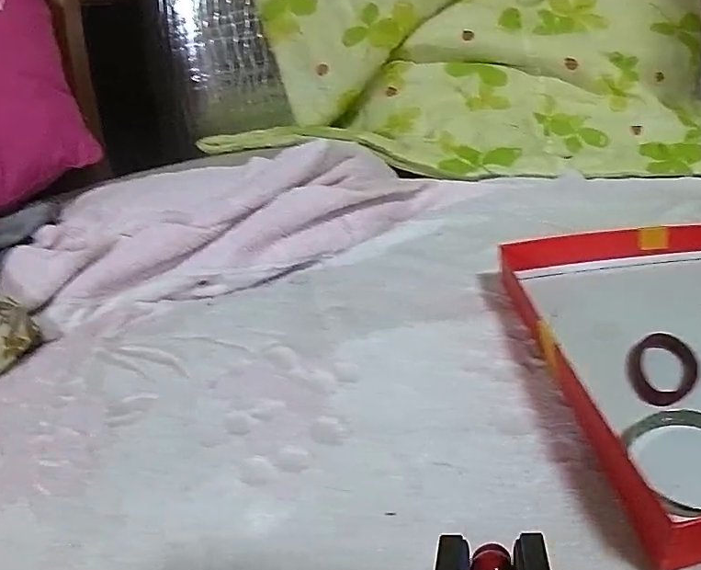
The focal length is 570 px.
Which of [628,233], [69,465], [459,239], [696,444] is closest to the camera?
[696,444]

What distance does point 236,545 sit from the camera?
23.7cm

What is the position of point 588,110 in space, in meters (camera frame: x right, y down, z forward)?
(0.336, -0.275, 0.766)

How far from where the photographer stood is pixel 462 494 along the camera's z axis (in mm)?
242

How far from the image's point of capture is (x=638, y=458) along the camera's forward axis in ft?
0.74

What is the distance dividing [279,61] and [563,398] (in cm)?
76.9

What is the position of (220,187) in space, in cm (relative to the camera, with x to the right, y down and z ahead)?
(-14.1, -10.7, 59.1)

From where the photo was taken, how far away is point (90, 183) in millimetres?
822

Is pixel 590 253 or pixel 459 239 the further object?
pixel 459 239

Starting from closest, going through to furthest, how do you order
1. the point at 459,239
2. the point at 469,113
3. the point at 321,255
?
1. the point at 459,239
2. the point at 321,255
3. the point at 469,113

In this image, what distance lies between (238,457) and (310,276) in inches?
9.22

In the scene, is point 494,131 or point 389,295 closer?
point 389,295

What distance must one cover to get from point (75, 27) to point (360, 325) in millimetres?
750

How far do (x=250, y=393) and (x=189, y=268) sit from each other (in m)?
0.24

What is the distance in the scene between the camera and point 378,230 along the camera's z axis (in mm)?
575

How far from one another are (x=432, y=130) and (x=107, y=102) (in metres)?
0.55

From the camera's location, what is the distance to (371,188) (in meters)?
0.59

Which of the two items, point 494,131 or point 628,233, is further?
point 494,131

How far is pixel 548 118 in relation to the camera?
76.7cm

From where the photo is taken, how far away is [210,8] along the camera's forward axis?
3.070 ft

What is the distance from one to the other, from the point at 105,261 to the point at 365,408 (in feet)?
1.23

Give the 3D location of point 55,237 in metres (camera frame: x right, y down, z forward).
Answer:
(-0.345, -0.071, 0.593)

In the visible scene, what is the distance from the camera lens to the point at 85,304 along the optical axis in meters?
0.55
